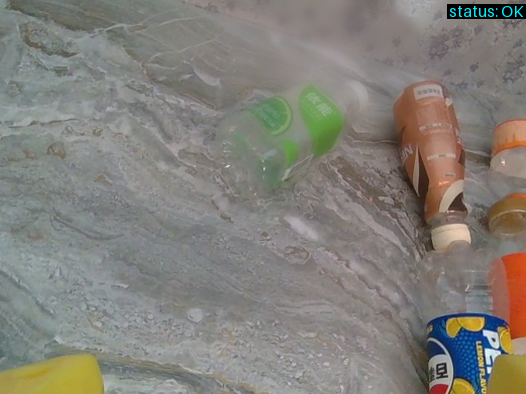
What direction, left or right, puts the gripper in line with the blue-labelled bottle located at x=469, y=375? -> Right
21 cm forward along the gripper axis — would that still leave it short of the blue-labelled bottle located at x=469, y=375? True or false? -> False
